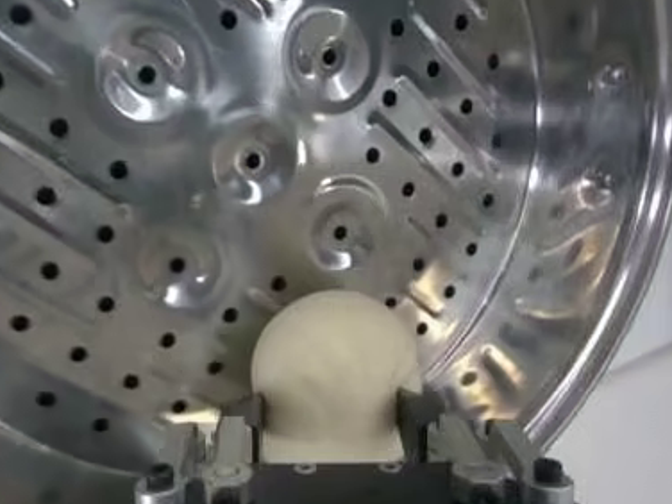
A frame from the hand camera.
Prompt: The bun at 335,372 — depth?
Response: Close to 23.2 centimetres.

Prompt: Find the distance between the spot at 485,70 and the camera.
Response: About 26.7 centimetres from the camera.

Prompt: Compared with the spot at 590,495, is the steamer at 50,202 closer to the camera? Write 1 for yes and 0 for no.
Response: 1

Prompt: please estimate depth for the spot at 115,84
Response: 20.6 centimetres, roughly.

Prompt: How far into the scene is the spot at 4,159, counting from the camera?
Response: Roughly 19.8 centimetres.

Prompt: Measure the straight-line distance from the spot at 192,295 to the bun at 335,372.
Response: They're about 6.5 centimetres apart.

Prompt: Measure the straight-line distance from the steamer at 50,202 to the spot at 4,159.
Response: About 2.1 centimetres.

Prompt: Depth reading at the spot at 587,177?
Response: Roughly 25.9 centimetres from the viewpoint.

